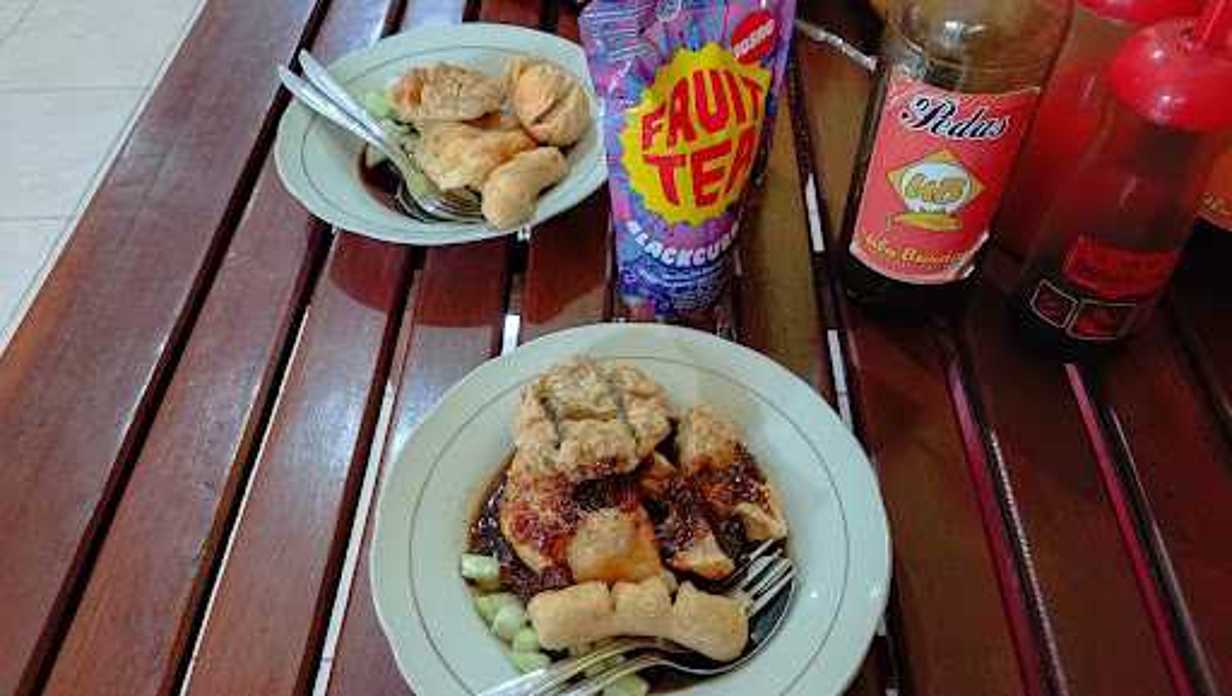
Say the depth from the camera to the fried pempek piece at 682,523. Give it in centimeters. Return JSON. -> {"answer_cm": 68.2}
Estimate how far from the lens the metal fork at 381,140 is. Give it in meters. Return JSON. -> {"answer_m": 0.876}
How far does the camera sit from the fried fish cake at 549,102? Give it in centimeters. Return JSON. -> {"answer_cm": 87.4}
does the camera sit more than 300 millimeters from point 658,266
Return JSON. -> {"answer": true}
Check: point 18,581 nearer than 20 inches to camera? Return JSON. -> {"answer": false}
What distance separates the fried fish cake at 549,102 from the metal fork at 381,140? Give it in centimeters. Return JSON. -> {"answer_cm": 10.5}
